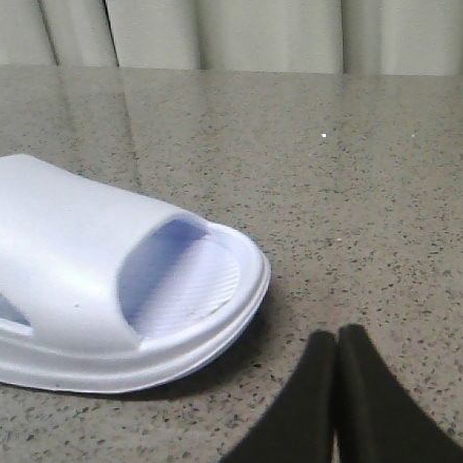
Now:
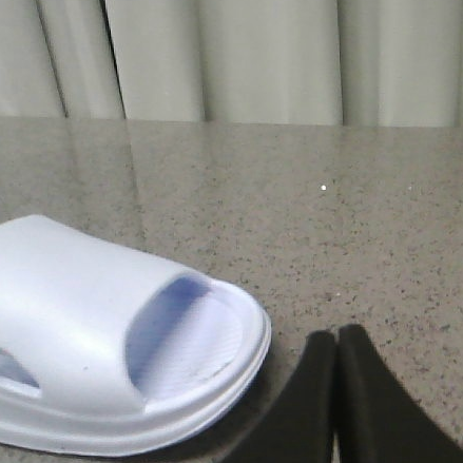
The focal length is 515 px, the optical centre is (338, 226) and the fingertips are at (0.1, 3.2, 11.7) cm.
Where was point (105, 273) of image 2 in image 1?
[97, 213]
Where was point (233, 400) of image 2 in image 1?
[231, 338]
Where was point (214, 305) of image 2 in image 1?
[211, 247]
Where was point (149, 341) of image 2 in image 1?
[145, 282]
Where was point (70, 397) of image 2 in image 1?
[62, 335]
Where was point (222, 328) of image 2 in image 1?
[220, 270]
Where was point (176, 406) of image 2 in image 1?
[172, 344]
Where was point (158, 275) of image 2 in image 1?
[151, 217]
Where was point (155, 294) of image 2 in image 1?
[148, 236]
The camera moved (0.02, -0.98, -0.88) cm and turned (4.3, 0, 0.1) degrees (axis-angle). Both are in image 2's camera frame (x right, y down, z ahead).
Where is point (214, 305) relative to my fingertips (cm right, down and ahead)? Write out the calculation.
Same point in image 1: (211, 247)
Lens distortion: small
Corrected for the turn = (211, 247) rotated by (-4.3, 0, -0.1) degrees = (210, 286)
Shift in y = 286 - 305 = -19 px
Pixels from centre = 286 - 226 = 60 px
Depth = (focal length × move down - pixels from centre × move ahead) / shift = (515 × (-0.98) - 60 × (-0.88)) / (-19) = (-504.7 - (-52.8)) / (-19) = -451.9 / (-19) = 23.8 cm
Right of the camera = (x - centre x) × depth / focal length = (214 - 338) × 23.8 / 515 = -5.7 cm
Down from the camera = (y - centre y) × depth / focal length = (305 - 226) × 23.8 / 515 = 3.7 cm
From the fingertips = (right, down, depth) - fingertips = (-5.7, 3.7, 23.8) - (0.1, 3.2, 11.7) = (-5.8, 0.5, 12.1) cm
Is that point where the fingertips would close? no
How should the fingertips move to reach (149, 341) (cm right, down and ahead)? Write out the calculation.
Same point in image 1: (145, 282)
Lens distortion: small
Corrected for the turn = (145, 282) rotated by (-4.3, 0, -0.1) degrees = (143, 322)
Shift in y = 322 - 341 = -19 px
Pixels from centre = 322 - 226 = 96 px
Depth = (focal length × move down - pixels from centre × move ahead) / shift = (515 × (-0.98) - 96 × (-0.88)) / (-19) = (-504.7 - (-84.48)) / (-19) = -420.22 / (-19) = 22.1 cm
Right of the camera = (x - centre x) × depth / focal length = (149 - 338) × 22.1 / 515 = -8.1 cm
Down from the camera = (y - centre y) × depth / focal length = (341 - 226) × 22.1 / 515 = 4.9 cm
From the fingertips = (right, down, depth) - fingertips = (-8.1, 4.9, 22.1) - (0.1, 3.2, 11.7) = (-8.2, 1.7, 10.4) cm
Is that point where the fingertips would close? no
